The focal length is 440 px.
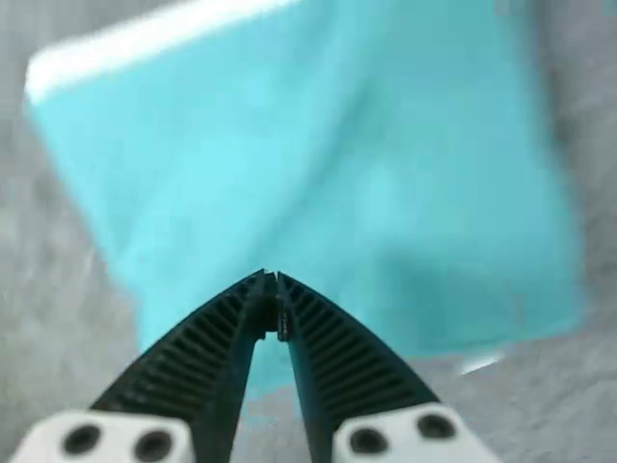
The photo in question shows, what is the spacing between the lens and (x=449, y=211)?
184 millimetres

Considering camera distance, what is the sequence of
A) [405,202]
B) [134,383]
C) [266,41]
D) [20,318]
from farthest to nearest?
[20,318] → [405,202] → [266,41] → [134,383]

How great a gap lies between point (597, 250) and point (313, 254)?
12.4 centimetres

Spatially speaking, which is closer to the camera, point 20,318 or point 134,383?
point 134,383

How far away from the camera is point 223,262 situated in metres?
0.193

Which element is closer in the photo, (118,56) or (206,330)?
(206,330)

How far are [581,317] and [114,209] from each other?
0.217m

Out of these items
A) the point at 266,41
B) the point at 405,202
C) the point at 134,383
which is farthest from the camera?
the point at 405,202

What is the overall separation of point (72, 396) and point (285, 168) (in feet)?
0.575

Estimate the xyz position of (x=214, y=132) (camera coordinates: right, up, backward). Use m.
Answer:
(-0.035, 0.037, -0.173)

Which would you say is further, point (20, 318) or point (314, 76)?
point (20, 318)

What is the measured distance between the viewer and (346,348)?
10.0cm

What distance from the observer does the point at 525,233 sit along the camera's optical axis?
0.619ft

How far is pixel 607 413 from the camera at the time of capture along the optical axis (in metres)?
0.220

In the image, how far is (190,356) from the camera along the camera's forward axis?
0.095 m

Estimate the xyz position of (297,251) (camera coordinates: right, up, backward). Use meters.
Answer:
(-0.003, -0.011, -0.191)

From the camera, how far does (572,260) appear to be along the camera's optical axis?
194 millimetres

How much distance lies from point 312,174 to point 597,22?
12.1 cm

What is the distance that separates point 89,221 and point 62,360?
8.3cm

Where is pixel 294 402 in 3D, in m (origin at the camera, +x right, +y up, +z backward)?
(-0.005, -0.092, -0.229)

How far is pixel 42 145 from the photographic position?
189 millimetres

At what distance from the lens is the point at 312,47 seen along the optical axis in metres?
0.160

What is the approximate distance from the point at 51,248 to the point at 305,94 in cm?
13.9
